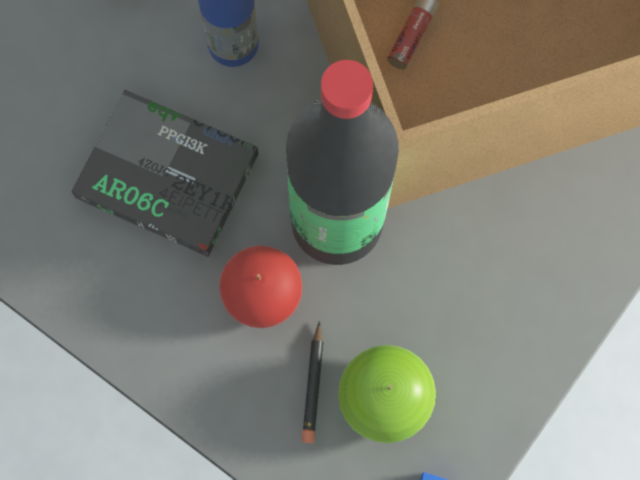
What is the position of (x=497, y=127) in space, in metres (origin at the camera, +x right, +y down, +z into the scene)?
(0.129, -0.082, 0.870)

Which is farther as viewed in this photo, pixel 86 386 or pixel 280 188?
pixel 86 386

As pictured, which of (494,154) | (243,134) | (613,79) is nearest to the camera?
(613,79)

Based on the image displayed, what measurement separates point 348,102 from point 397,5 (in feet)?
1.19

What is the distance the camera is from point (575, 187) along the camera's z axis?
99.5 centimetres

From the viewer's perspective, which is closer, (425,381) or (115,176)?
(425,381)

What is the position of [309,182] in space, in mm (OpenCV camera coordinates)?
(-7, -38, 792)

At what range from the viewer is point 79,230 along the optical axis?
98.3cm

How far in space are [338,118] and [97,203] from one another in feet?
1.06

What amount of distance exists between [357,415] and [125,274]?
22.8cm

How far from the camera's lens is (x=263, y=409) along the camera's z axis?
0.95 meters

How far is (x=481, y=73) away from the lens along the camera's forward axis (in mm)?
1016

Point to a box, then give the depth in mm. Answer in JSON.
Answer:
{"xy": [165, 172], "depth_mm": 974}

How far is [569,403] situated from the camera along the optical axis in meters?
1.55

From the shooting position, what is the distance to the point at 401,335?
0.96 metres

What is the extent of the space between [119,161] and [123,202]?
0.115ft

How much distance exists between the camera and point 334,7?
35.40 inches

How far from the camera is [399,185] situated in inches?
36.72
